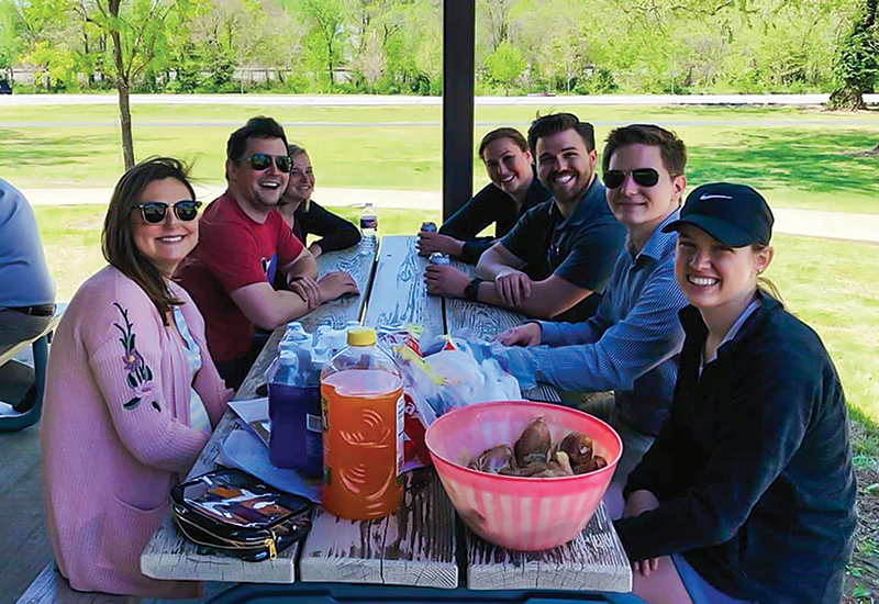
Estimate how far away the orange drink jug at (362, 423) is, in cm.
115.0
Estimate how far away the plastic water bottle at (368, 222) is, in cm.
403.5
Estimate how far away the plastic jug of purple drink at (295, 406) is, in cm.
129.0
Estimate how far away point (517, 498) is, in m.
1.08
